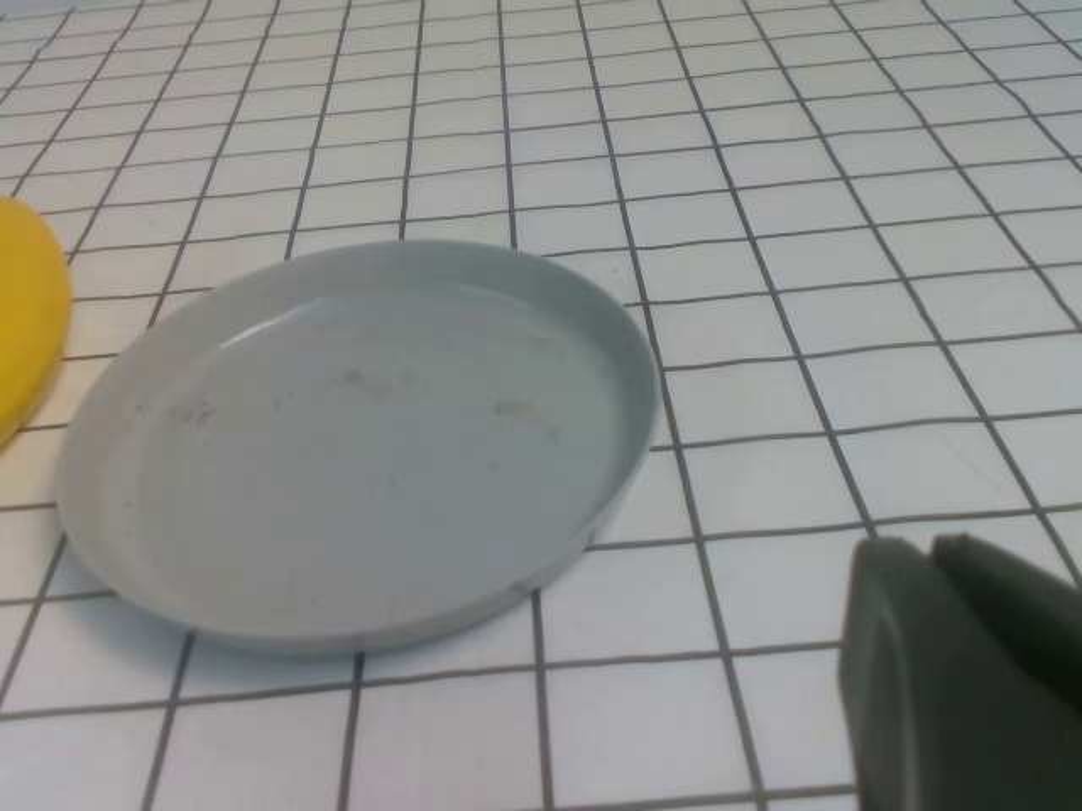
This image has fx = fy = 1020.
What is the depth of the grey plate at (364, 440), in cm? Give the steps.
Actual span ≈ 18.3 cm
Edge pixels: (57, 499), (658, 399)
Span in pixels = √((658 - 57)² + (499 - 399)²) = 609 px
Depth = focal length · actual span / span in pixels = 1020 · 18.3 / 609 = 30.7 cm
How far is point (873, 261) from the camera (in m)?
0.390
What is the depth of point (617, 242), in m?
0.418
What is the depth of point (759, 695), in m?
0.254
